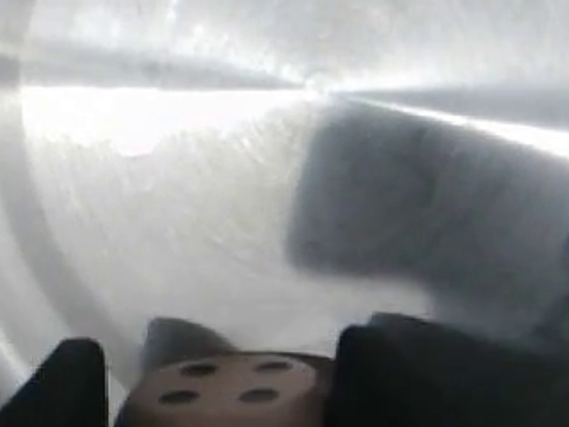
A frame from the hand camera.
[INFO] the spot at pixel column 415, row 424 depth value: 4 inches
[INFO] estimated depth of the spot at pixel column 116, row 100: 6 inches
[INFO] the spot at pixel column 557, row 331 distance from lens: 5 inches
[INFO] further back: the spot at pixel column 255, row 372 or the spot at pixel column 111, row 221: the spot at pixel column 111, row 221
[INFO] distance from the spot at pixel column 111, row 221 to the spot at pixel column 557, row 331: 3 inches
